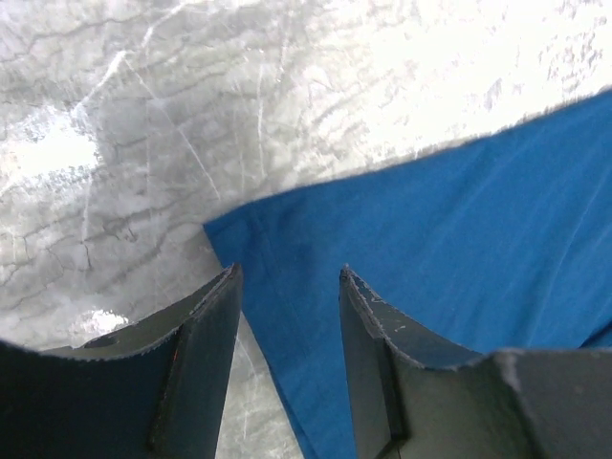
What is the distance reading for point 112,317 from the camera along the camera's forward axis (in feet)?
0.537

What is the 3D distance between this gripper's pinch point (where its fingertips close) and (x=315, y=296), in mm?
56

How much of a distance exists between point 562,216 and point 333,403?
0.210 m

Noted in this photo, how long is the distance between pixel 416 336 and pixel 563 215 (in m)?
0.252

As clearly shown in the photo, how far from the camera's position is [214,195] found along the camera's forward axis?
0.171 m

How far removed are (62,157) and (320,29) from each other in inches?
4.93

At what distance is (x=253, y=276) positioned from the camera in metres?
0.185

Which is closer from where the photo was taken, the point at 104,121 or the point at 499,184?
the point at 104,121

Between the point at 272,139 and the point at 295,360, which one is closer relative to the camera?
the point at 272,139

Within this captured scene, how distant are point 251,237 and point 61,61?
0.102m

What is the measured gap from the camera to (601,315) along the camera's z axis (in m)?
0.321

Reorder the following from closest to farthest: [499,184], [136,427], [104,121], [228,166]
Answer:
[136,427] → [104,121] → [228,166] → [499,184]

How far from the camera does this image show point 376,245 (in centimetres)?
21.0

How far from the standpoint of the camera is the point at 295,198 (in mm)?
186

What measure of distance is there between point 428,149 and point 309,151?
0.075m

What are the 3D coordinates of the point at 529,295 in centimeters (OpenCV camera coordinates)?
(16.4, 4.7, 27.1)

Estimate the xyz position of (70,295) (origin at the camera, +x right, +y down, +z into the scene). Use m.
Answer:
(-0.098, 0.027, 0.155)

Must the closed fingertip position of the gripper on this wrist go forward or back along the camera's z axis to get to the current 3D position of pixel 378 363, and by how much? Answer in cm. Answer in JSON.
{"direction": "back", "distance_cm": 7.7}

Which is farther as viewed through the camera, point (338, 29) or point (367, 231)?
point (367, 231)

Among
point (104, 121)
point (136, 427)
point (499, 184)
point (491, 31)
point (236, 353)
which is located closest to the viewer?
point (136, 427)

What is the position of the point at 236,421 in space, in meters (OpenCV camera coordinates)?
(-0.037, 0.102, 0.200)

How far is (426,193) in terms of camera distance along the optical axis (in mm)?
215

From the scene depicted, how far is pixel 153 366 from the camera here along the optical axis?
0.065 m

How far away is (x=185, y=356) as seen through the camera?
0.082 m

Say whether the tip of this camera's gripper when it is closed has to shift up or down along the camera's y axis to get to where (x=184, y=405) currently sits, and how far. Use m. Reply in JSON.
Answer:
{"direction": "down", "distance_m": 0.021}

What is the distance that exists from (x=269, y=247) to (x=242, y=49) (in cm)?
9.1

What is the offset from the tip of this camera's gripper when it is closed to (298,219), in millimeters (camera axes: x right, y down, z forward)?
(3, -24, 39)
